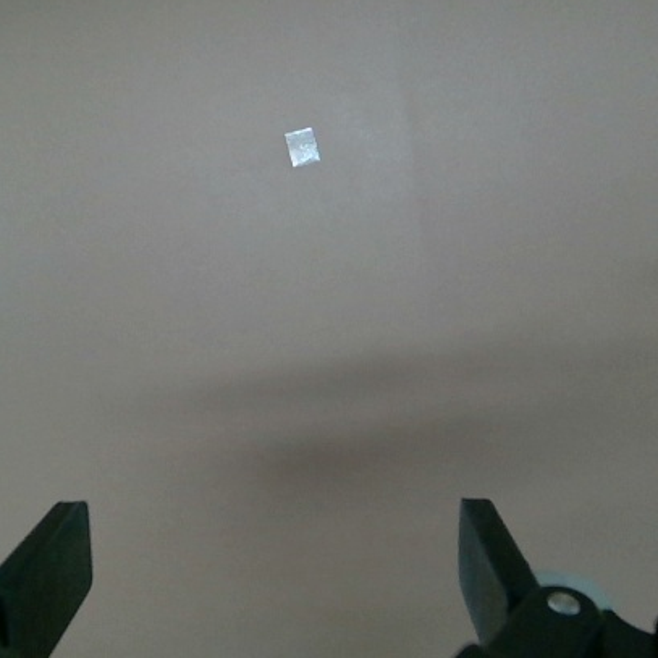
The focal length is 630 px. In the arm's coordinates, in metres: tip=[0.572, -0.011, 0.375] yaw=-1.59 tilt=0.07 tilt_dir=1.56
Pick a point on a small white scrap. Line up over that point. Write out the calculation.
Small white scrap: pixel (303, 149)
Going straight down, the gripper lands at: (333, 309)
Error right in the image ≈ -0.023 m
Error up in the image ≈ 0.138 m
Image right, in the arm's axes = (cos(yaw), sin(yaw)) = (cos(-1.59), sin(-1.59)) = (-0.019, -1.000)
Image up, in the arm's axes = (-sin(yaw), cos(yaw)) = (1.000, -0.019)
Move = error right × image right + error up × image up = -0.023 × (-0.019, -1.000) + 0.138 × (1.000, -0.019) = (0.138, 0.020) m
New position = tip + move = (0.572, -0.011) + (0.138, 0.020) = (0.710, 0.009) m
Length of the move = √(0.138² + 0.020²) = 0.139 m
Lined up before moving (within 0.02 m)? 0.139 ≥ 0.02, so no
